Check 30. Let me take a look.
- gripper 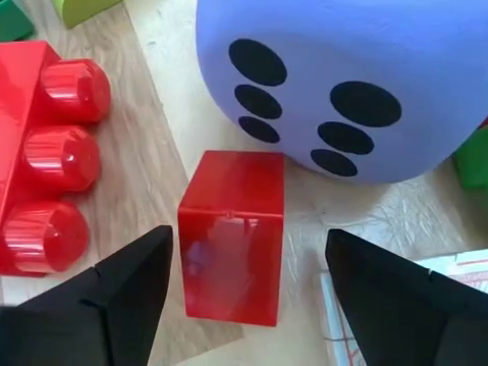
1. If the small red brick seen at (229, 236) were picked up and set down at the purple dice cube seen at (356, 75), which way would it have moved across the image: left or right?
right
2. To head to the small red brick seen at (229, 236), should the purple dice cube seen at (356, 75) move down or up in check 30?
down
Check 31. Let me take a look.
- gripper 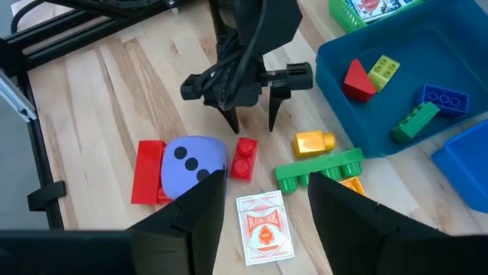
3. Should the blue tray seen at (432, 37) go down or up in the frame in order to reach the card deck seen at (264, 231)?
down
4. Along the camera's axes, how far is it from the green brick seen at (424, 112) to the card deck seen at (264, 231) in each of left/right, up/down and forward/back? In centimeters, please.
23.6 to the left, then 16.8 down, then 1.8 back
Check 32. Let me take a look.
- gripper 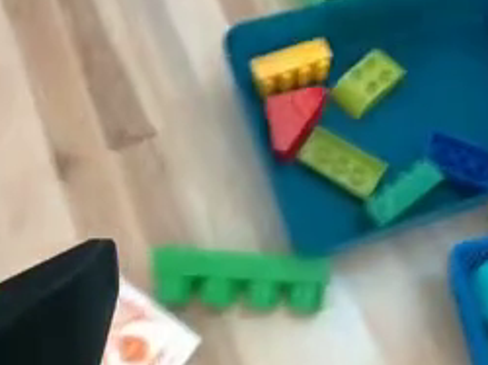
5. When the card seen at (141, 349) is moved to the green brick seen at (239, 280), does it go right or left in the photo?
right
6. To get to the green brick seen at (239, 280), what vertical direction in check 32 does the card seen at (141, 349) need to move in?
up
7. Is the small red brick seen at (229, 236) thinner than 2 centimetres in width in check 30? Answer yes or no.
no
